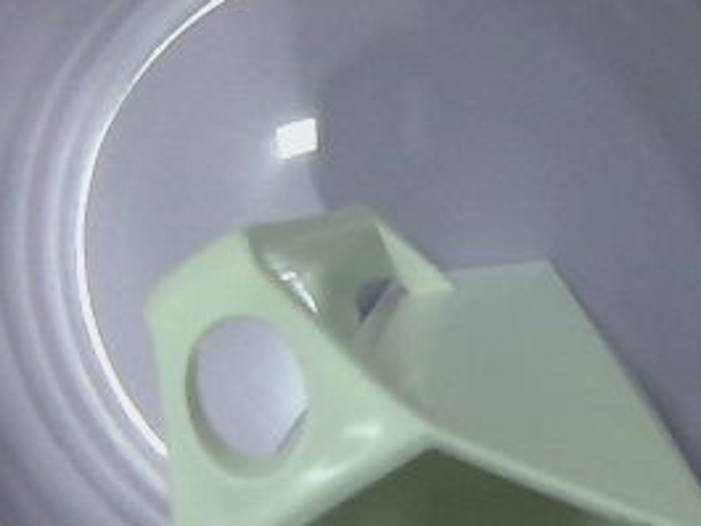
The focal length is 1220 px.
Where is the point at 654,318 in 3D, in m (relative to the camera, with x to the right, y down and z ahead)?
(0.065, 0.012, 0.259)

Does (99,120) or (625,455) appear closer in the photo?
(625,455)

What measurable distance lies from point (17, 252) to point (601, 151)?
0.123 metres

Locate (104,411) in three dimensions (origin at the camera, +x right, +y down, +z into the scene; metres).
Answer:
(-0.053, 0.032, 0.277)

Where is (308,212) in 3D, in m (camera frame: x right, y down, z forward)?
(-0.009, -0.011, 0.260)

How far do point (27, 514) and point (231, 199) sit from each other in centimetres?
8.0

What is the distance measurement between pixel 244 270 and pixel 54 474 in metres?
0.119

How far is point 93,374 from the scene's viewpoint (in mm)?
275

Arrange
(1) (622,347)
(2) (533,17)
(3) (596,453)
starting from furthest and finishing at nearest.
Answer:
(1) (622,347)
(2) (533,17)
(3) (596,453)

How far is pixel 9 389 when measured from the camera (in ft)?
0.889

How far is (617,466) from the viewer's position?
179 millimetres

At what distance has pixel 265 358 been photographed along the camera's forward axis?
270 mm

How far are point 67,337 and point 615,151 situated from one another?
0.403 ft

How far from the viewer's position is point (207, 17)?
248mm

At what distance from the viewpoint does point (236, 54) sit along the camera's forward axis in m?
0.251

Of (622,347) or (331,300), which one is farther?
(622,347)

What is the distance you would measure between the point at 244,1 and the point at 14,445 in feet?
0.350

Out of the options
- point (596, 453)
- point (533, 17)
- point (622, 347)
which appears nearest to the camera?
point (596, 453)

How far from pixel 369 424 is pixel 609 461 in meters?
0.040

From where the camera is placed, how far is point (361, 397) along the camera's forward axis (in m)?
0.165

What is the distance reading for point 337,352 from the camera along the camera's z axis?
0.169 m

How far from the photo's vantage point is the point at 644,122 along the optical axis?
244 mm

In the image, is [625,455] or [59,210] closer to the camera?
[625,455]
